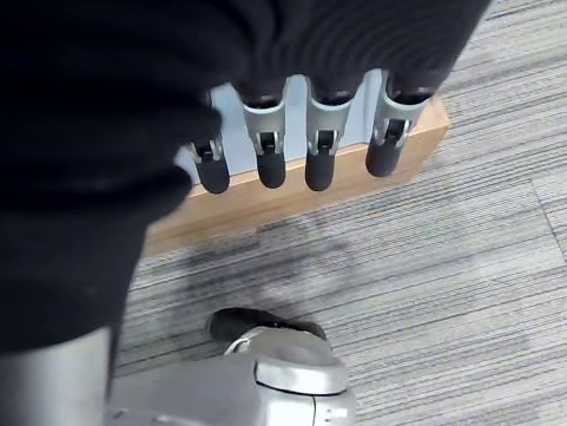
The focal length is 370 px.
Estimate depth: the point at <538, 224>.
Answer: 55.8 centimetres
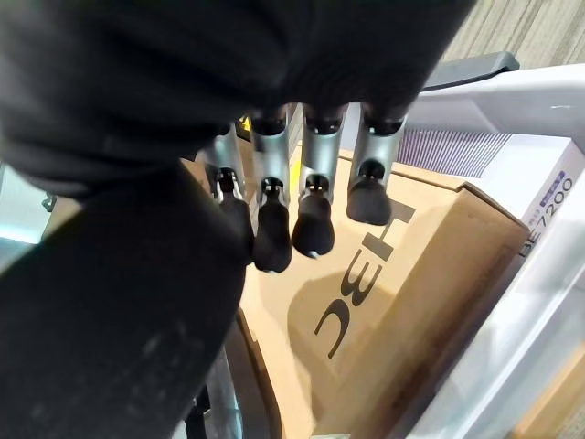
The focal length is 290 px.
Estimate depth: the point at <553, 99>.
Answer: 25.3 centimetres
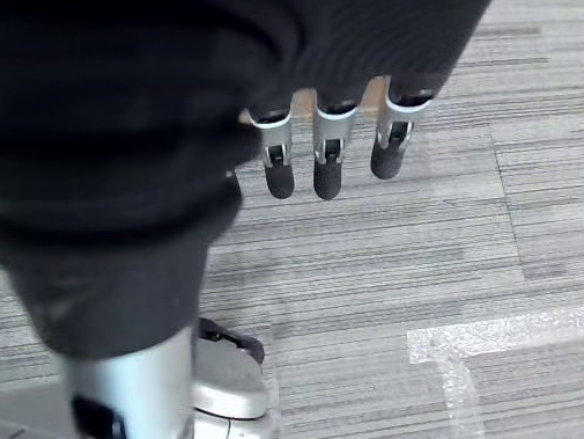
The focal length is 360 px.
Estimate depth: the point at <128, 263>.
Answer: 6.5 centimetres
